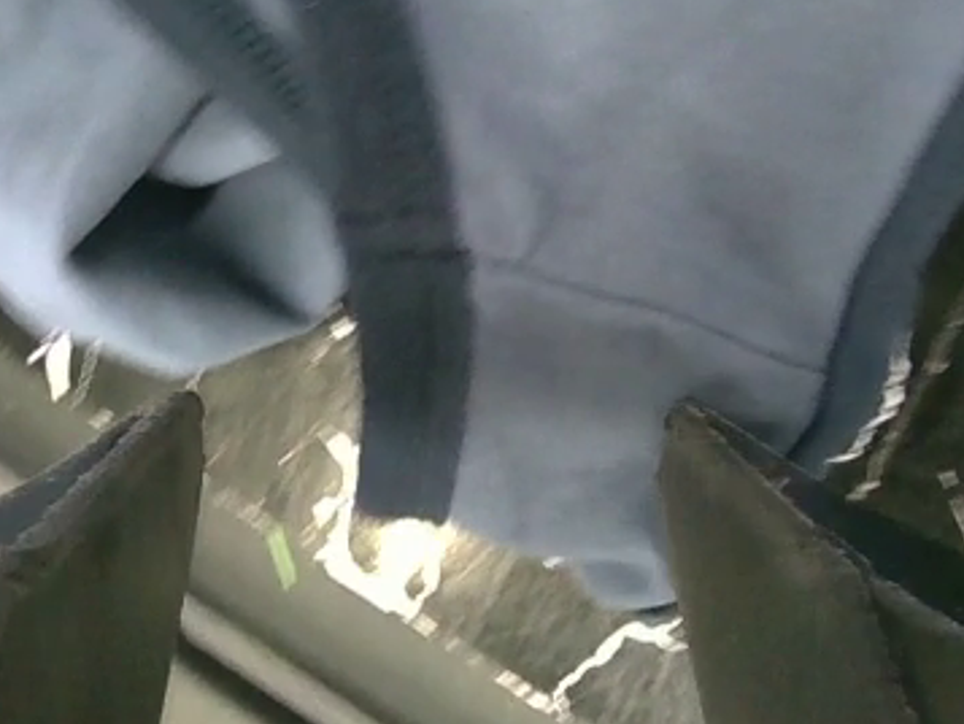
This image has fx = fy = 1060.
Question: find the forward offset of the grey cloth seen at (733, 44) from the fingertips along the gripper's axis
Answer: 2.8 centimetres.

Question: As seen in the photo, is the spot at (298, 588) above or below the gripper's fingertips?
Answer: Below.

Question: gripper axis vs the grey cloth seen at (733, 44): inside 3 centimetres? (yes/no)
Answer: No.

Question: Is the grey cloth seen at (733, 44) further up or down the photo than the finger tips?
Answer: Up.

